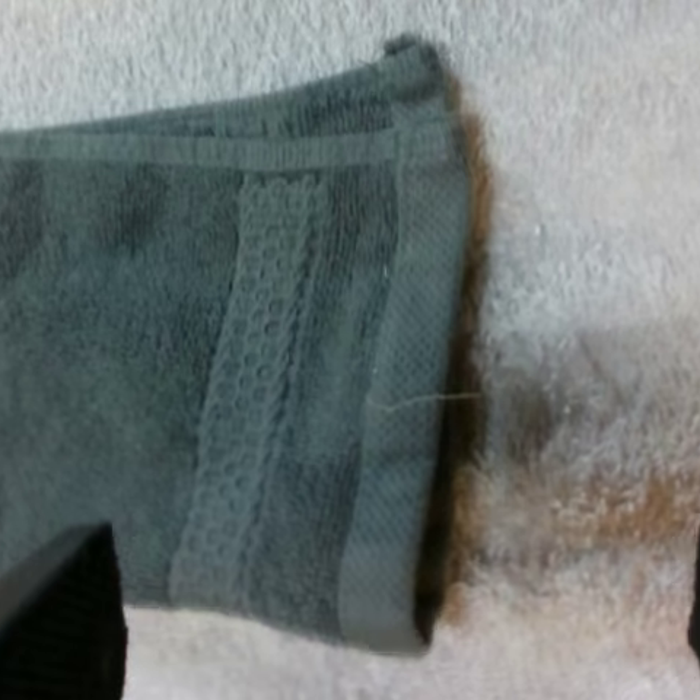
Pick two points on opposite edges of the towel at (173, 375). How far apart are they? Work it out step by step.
Physical size ≈ 14.7 cm
Edges: (173, 110), (173, 604)
Size in the image = 604 − 110 = 494 px
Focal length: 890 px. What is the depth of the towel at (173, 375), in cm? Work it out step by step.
Depth = focal length × physical size ÷ size in the image = 890 × 14.7 ÷ 494 = 26.5 cm
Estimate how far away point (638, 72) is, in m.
0.209
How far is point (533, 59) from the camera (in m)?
0.221
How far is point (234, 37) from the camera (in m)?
0.261
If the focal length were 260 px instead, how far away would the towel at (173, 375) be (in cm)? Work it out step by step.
Depth = focal length × physical size ÷ size in the image = 260 × 14.7 ÷ 494 = 7.7 cm
